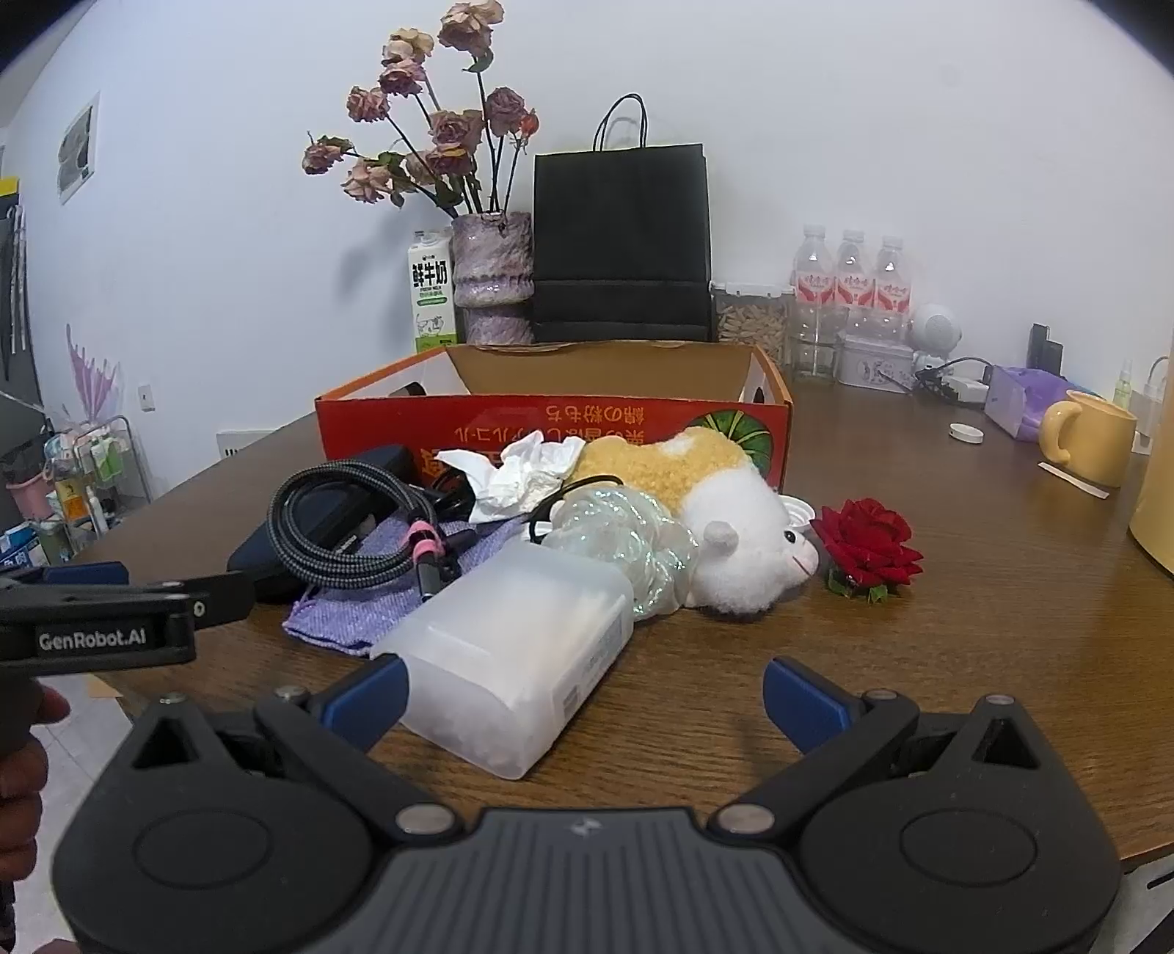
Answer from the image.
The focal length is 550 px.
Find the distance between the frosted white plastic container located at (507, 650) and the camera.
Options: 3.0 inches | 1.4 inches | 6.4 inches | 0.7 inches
6.4 inches
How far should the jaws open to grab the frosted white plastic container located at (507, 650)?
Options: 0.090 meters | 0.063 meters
0.063 meters
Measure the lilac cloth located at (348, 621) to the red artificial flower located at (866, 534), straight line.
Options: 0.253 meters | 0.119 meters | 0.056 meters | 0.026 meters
0.253 meters
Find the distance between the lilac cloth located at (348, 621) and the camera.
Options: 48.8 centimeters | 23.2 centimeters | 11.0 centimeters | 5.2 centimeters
23.2 centimeters
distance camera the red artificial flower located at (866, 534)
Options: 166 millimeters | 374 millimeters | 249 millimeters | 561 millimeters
249 millimeters
